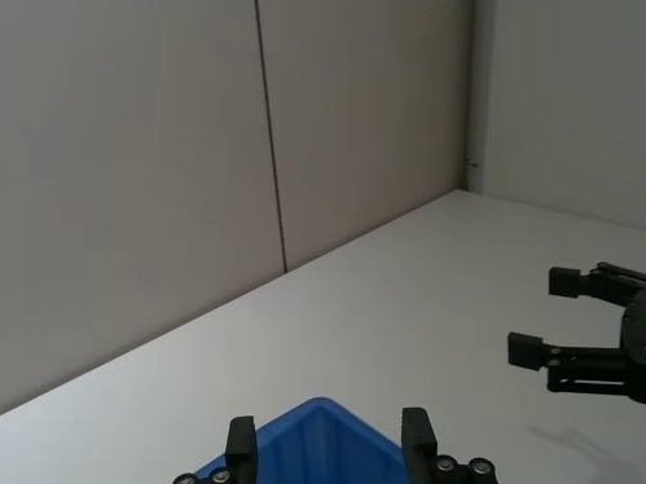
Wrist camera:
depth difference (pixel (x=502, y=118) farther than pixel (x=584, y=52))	12 centimetres
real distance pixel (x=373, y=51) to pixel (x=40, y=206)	48 centimetres
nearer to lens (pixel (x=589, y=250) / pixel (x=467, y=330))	pixel (x=467, y=330)
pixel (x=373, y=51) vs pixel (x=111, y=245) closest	pixel (x=111, y=245)
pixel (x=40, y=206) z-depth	45 centimetres
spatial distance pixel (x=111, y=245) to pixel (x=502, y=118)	66 centimetres
